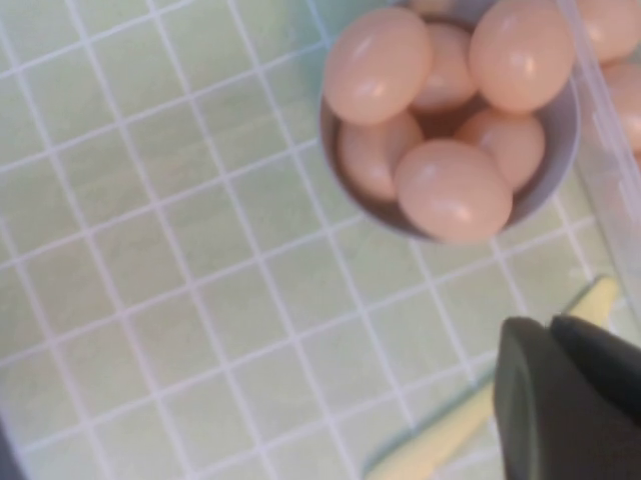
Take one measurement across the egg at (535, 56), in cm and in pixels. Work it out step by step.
True span ≈ 4.4 cm
Edge pixels: (470, 56), (574, 56)
Span in the image = 574 − 470 = 104 px
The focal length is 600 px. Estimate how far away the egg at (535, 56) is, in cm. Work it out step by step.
Depth = focal length × true span ÷ span in the image = 600 × 4.4 ÷ 104 = 25.4 cm
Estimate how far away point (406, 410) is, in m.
0.324
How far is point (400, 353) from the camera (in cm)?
32.4
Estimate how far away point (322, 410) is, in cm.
32.4
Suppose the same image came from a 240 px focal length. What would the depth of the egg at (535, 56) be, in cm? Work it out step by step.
Depth = focal length × true span ÷ span in the image = 240 × 4.4 ÷ 104 = 10.2 cm
